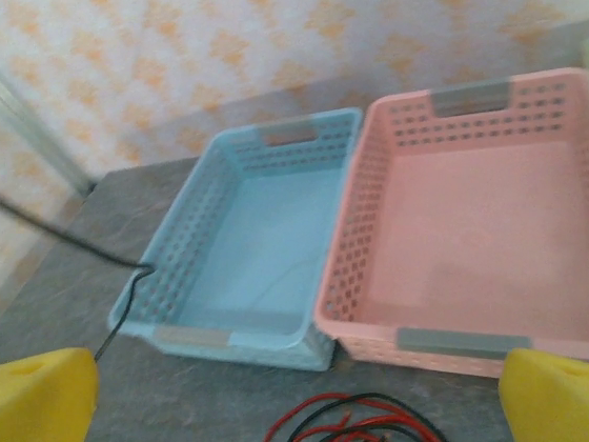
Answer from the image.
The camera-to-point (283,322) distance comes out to 41.5 cm.
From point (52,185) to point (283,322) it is 60.5 cm.
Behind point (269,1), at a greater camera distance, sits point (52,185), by 29.3 cm.
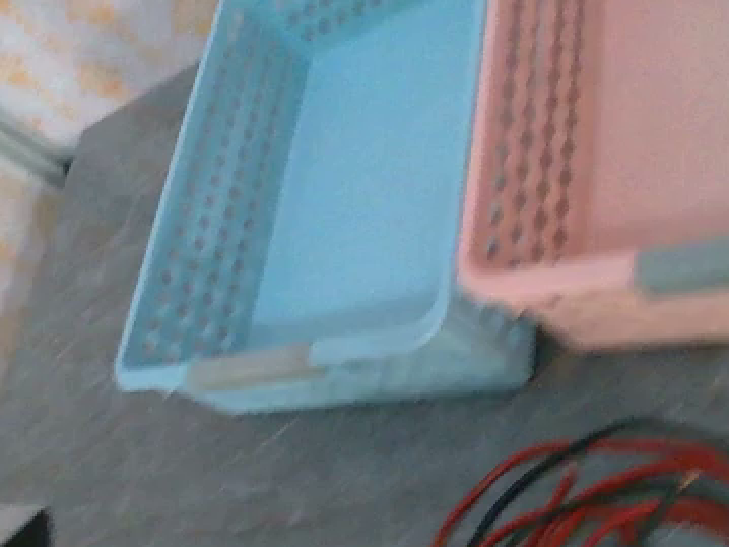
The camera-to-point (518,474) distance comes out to 33.4 cm.
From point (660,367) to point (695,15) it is 16.9 cm.
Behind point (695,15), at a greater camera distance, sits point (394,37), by 14.4 cm.
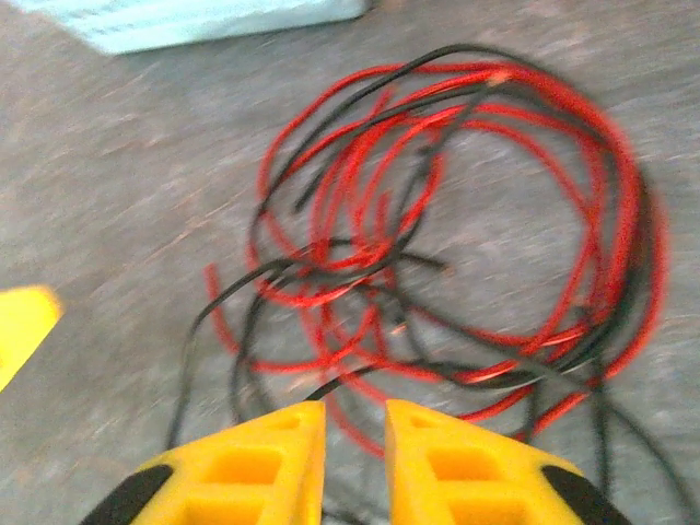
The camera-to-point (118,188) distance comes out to 25.7 cm.
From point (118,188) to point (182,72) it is 7.9 cm.
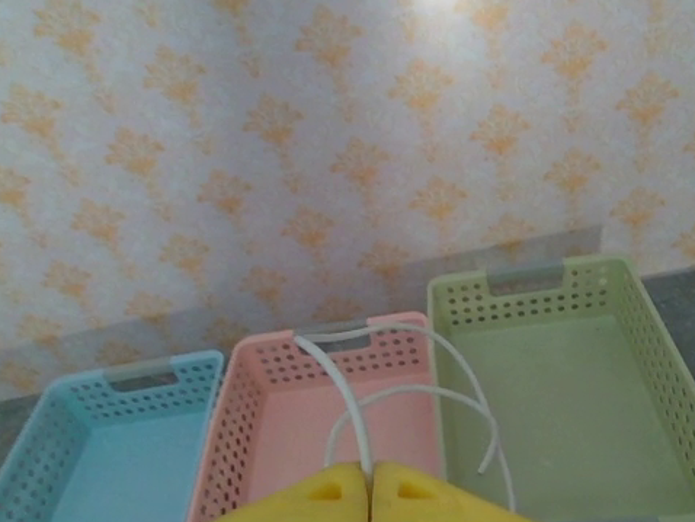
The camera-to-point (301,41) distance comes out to 50.6 cm.
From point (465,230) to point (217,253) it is 27.7 cm.
